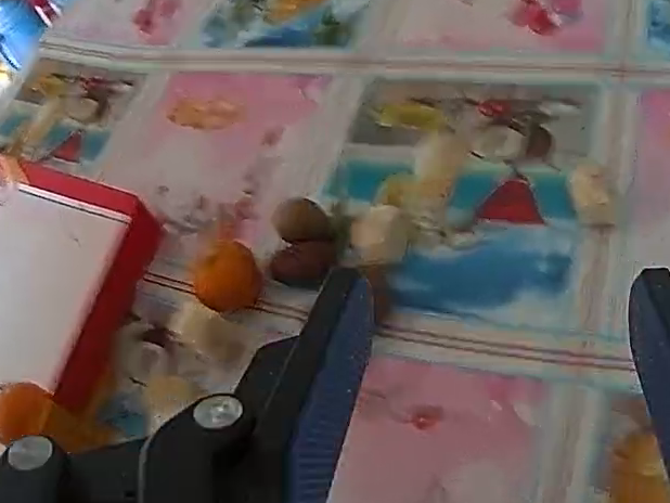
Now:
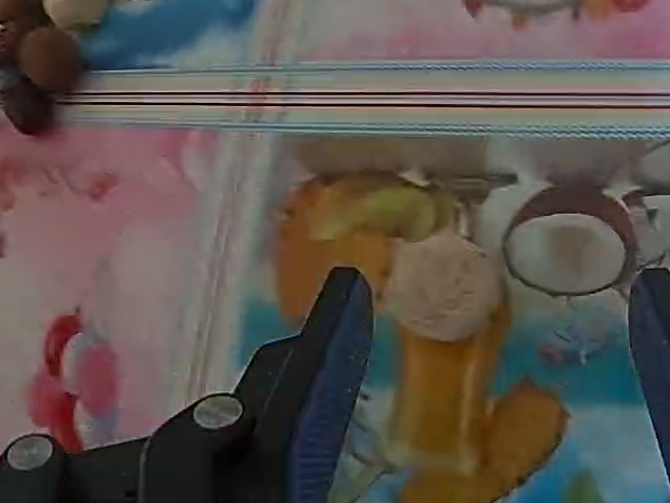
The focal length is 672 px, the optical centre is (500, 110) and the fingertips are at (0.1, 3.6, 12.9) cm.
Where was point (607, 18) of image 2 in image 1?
out of view
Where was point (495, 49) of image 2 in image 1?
out of view
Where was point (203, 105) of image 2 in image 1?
[527, 358]
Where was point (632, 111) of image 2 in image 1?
out of view
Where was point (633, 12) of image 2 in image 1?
out of view
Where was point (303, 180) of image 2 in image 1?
[630, 430]
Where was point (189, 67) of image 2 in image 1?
[507, 322]
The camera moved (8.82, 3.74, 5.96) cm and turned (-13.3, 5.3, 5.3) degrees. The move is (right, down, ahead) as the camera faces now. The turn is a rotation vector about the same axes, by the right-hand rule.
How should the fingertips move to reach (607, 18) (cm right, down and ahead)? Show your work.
In image 1: out of view, so can't triangulate
Depth by eye ~ 19.3 cm
Right of the camera = (x - centre x) * depth / focal length = (607 - 500) * 19.3 / 672 = 3.1 cm
Down from the camera = (y - centre y) * depth / focal length = (18 - 110) * 19.3 / 672 = -2.6 cm
From the fingertips = (right, down, depth) - fingertips = (3.1, -2.6, 19.3) - (0.1, 3.6, 12.9) = (3.0, -6.2, 6.4) cm
Between the fingers? no
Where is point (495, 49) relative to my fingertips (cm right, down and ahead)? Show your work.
In image 1: out of view, so can't triangulate
Depth by eye ~ 19.3 cm
Right of the camera = (x - centre x) * depth / focal length = (495 - 500) * 19.3 / 672 = -0.1 cm
Down from the camera = (y - centre y) * depth / focal length = (49 - 110) * 19.3 / 672 = -1.8 cm
From the fingertips = (right, down, depth) - fingertips = (-0.1, -1.8, 19.3) - (0.1, 3.6, 12.9) = (-0.2, -5.4, 6.4) cm
Between the fingers? no
